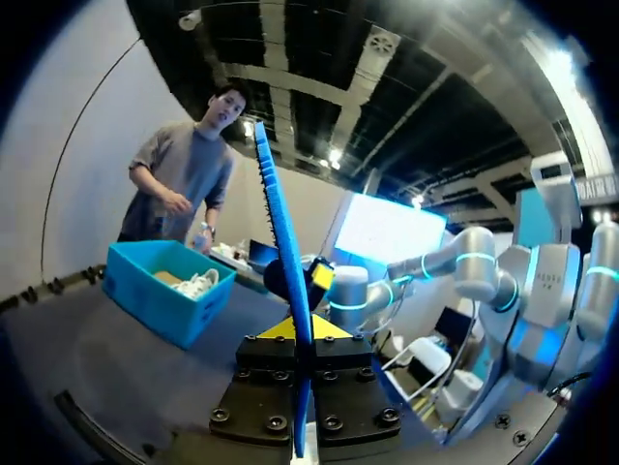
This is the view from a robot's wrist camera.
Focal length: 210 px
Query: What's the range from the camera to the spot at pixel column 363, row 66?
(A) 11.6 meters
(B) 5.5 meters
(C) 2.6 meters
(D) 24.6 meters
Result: C
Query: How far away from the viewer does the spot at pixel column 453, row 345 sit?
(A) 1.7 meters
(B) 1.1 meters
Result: A
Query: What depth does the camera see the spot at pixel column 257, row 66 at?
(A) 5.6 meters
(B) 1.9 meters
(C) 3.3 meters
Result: C
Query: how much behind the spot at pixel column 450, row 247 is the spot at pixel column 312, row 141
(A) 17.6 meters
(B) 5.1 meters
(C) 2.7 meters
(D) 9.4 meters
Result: B
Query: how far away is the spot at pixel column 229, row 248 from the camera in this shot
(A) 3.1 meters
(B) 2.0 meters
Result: B
